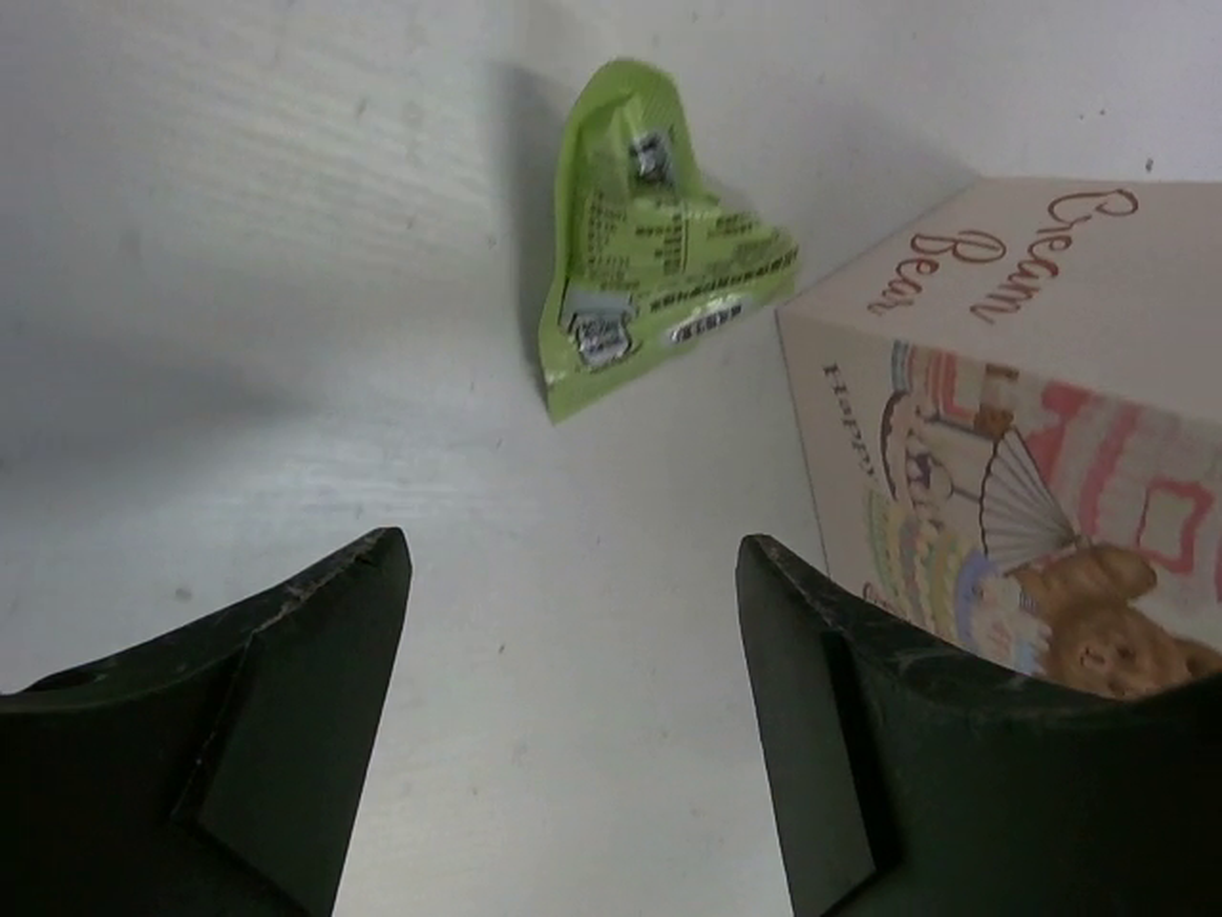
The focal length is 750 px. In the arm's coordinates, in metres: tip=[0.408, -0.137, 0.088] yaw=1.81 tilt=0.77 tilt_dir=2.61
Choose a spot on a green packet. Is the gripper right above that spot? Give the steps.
Green packet: pixel (659, 266)
Spot straight below the gripper: (439, 455)
Gap right in the picture ~ 0.047 m
Gap up in the picture ~ 0.049 m
Picture right, in the arm's axes = (cos(yaw), sin(yaw)) = (cos(1.81), sin(1.81)) = (-0.237, 0.972)
Picture up, in the arm's axes = (-sin(yaw), cos(yaw)) = (-0.972, -0.237)
Move = gap right * picture right + gap up * picture up = 0.047 * (-0.237, 0.972) + 0.049 * (-0.972, -0.237) = (-0.059, 0.034) m
New position = tip + move = (0.408, -0.137) + (-0.059, 0.034) = (0.349, -0.103) m
Length of the move = sqrt((-0.059)**2 + 0.034**2) = 0.068 m
Lined up (within 0.02 m)? 0.068 >= 0.02, so no
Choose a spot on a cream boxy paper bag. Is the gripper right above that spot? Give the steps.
Cream boxy paper bag: pixel (1007, 373)
Spot straight below the gripper: (439, 455)
Gap right in the picture ~ 0.118 m
Gap up in the picture ~ 0.023 m
Picture right, in the arm's axes = (cos(yaw), sin(yaw)) = (cos(1.81), sin(1.81)) = (-0.237, 0.972)
Picture up, in the arm's axes = (-sin(yaw), cos(yaw)) = (-0.972, -0.237)
Move = gap right * picture right + gap up * picture up = 0.118 * (-0.237, 0.972) + 0.023 * (-0.972, -0.237) = (-0.050, 0.109) m
New position = tip + move = (0.408, -0.137) + (-0.050, 0.109) = (0.358, -0.028) m
Length of the move = sqrt((-0.050)**2 + 0.109**2) = 0.120 m
Lined up (within 0.02 m)? 0.120 >= 0.02, so no
